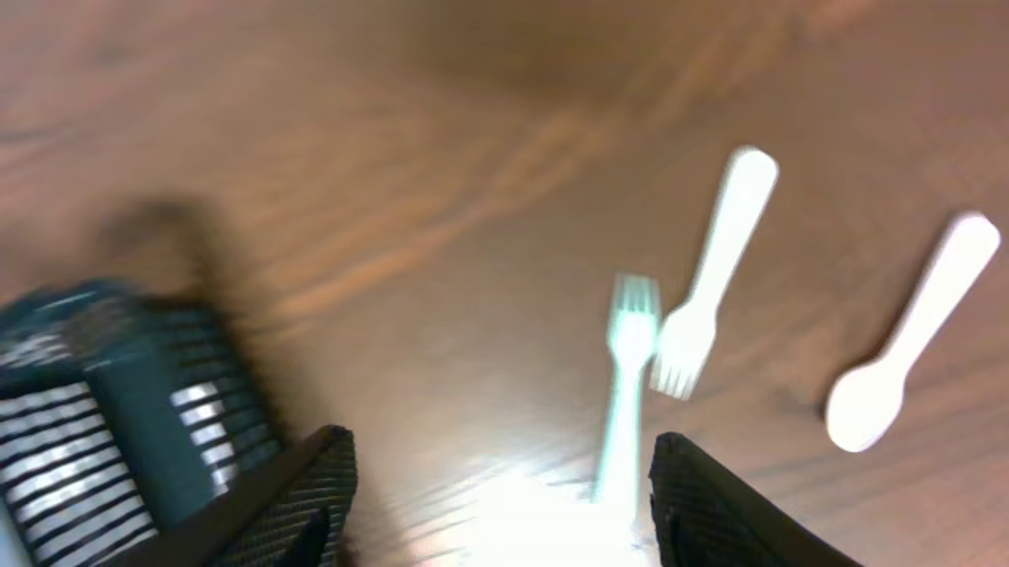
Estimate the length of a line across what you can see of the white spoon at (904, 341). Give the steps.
Physical size ≈ 16.1 cm
Opposite edges: (835, 445), (986, 219)
Size in the image = sqrt((986 - 835)^2 + (445 - 219)^2) = 272 px
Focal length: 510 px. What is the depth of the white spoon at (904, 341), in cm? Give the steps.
Distance = focal length * physical size / size in the image = 510 * 16.1 / 272 = 30.2 cm
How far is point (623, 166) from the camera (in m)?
0.326
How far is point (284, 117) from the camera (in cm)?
35.0
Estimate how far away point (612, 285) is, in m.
0.327
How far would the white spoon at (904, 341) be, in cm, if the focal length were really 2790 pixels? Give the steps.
Distance = focal length * physical size / size in the image = 2790 * 16.1 / 272 = 165.1 cm
